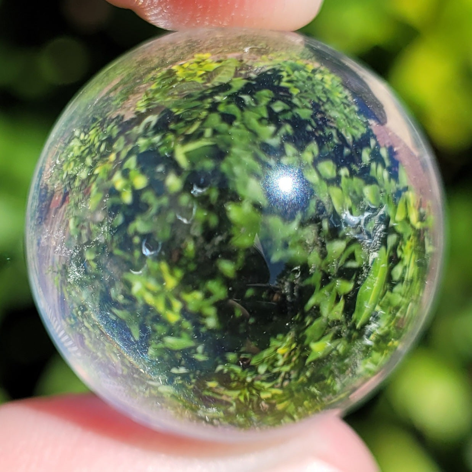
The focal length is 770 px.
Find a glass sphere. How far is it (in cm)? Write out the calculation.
Pixel: (233, 233)
Edge pixels: (35, 292), (434, 171)
Apparent size = sqrt((434 - 35)^2 + (292 - 171)^2) = 417 px
True size: about 2.2 cm
Depth = focal length * true size / apparent size = 770 * 2.2 / 417 = 4.1 cm
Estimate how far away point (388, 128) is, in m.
0.043
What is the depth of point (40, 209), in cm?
4.4
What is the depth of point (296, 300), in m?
0.039
